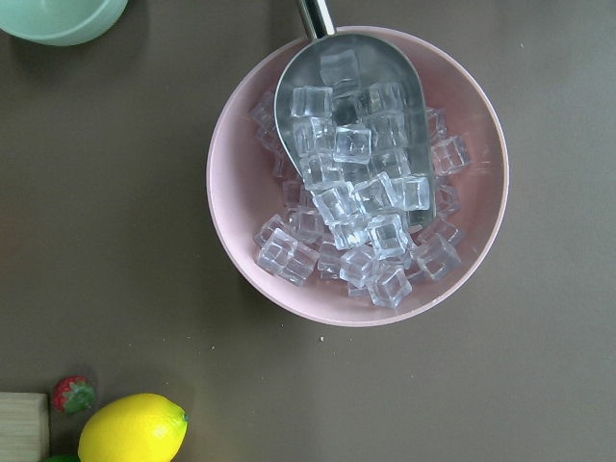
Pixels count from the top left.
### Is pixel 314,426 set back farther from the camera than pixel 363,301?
Yes.

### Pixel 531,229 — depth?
About 37.6cm.

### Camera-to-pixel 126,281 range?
Looks like 40.5cm.

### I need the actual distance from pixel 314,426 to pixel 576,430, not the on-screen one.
About 22.1cm apart.

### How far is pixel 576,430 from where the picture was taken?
37.3cm.

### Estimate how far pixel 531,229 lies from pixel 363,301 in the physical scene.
roughly 16.7cm

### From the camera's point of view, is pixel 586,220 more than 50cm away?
No.

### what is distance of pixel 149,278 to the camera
Maybe 40.3cm.

